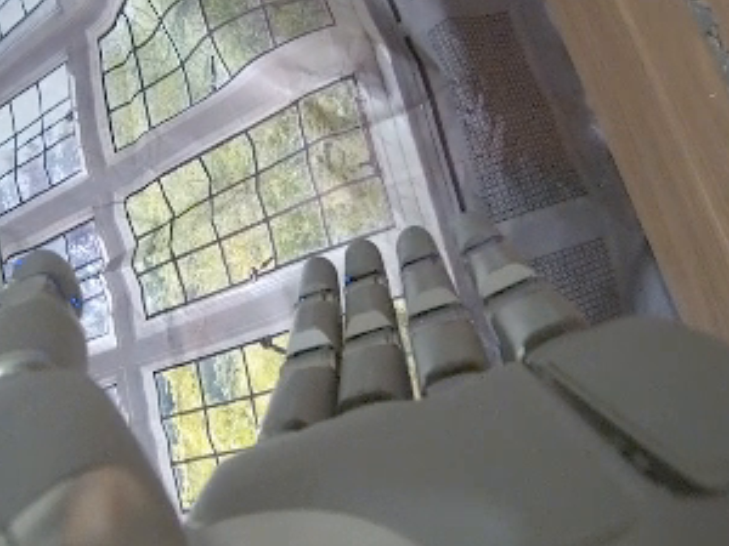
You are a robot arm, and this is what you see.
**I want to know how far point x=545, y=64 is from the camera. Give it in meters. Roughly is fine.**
About 0.60 meters.

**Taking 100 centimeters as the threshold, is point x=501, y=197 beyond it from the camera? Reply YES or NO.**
NO.

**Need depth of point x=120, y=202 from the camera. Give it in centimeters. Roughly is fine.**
Somewhere near 69 centimeters.

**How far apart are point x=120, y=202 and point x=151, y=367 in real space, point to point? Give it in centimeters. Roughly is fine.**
roughly 21 centimeters

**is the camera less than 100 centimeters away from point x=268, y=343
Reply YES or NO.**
YES.

